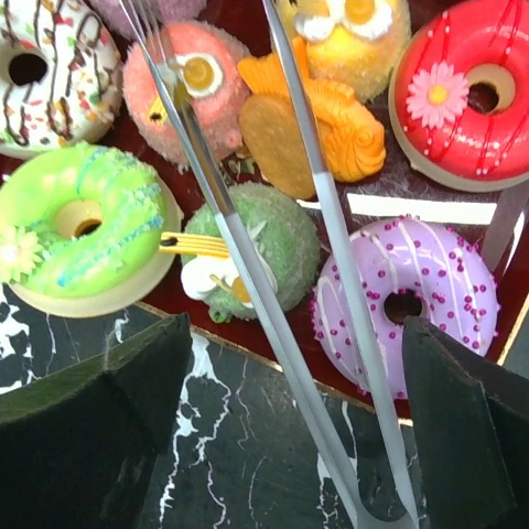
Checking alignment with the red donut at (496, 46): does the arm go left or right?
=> right
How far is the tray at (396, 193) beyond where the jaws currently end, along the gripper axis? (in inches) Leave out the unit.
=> 2.6
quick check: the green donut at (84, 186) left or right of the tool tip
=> left
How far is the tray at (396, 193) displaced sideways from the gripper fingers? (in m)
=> right by 0.041
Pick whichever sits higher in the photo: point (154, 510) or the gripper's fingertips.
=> The gripper's fingertips
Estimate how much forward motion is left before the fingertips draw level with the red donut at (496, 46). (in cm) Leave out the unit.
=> 7.8
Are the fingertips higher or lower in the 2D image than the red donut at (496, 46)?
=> Lower
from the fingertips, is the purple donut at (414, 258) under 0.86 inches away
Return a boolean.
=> False
